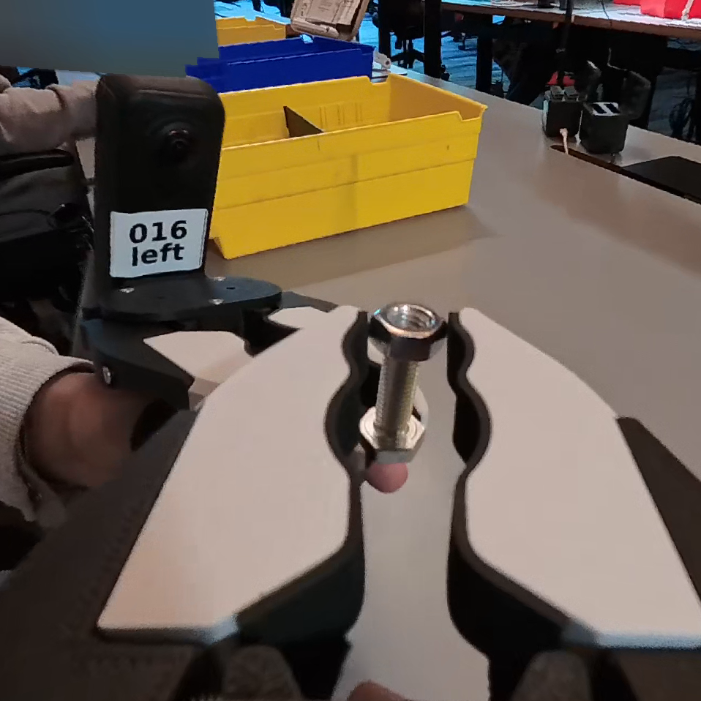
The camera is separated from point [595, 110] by 76.9 cm.
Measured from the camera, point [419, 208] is 60.7 cm away.
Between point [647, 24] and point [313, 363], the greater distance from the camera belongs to point [647, 24].
